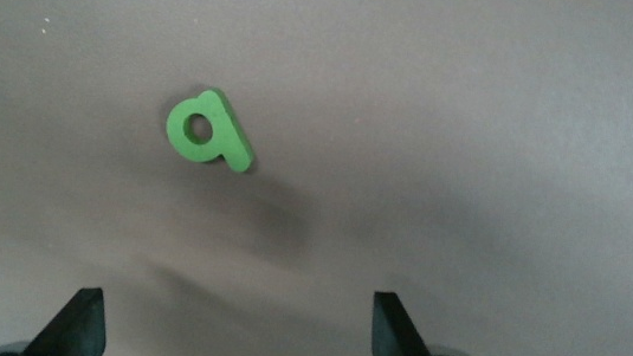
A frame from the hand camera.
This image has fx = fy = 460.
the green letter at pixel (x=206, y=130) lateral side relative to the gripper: left
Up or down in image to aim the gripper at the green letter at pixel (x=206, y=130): up
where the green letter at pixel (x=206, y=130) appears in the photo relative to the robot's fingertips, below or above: above
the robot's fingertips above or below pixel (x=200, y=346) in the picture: above
